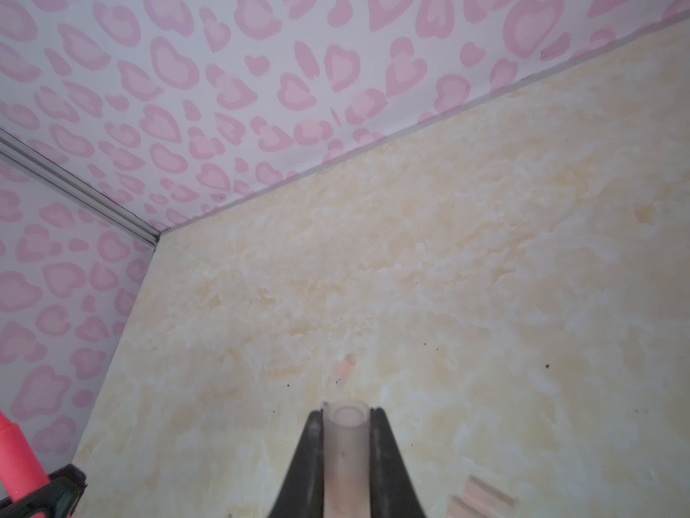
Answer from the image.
The depth gap between the held pen at 9,450 and the farther spot at pixel 496,305 is 14.9 centimeters.
Measured from the camera, the spot at pixel 197,260 is 62.6 centimeters away.
Relative to the camera, the spot at pixel 186,263 sits at a depth of 64.2 centimeters.
Out of the spot at pixel 404,272 and the spot at pixel 536,243, the one further from the camera is the spot at pixel 404,272.
